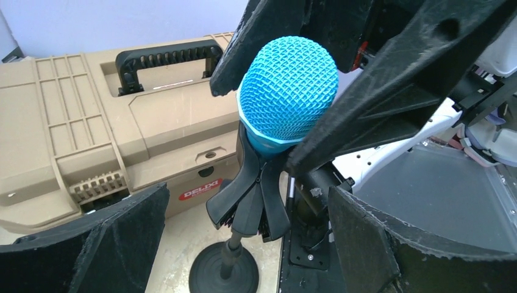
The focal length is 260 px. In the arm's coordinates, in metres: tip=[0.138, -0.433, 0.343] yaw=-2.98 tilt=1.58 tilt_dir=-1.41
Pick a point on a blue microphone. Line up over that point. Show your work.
Blue microphone: at (288, 88)
Going straight down, the gripper lands at: (246, 201)
Offset right in the image ~ 0.010 m
Offset up in the image ~ 0.013 m
Image right, in the arm's axes = (cos(yaw), sin(yaw)) = (cos(-2.98), sin(-2.98)) = (-0.987, -0.161)
Image up, in the arm's axes = (-sin(yaw), cos(yaw)) = (0.161, -0.987)
Move = offset right * image right + offset up * image up = 0.010 * (-0.987, -0.161) + 0.013 * (0.161, -0.987) = (-0.008, -0.014) m
Target = tip + move = (0.138, -0.433) + (-0.008, -0.014) = (0.130, -0.447) m
Length of the move = sqrt((-0.008)**2 + (-0.014)**2) = 0.016 m
Lined up before moving (within 0.02 m)? 0.016 < 0.02, so yes
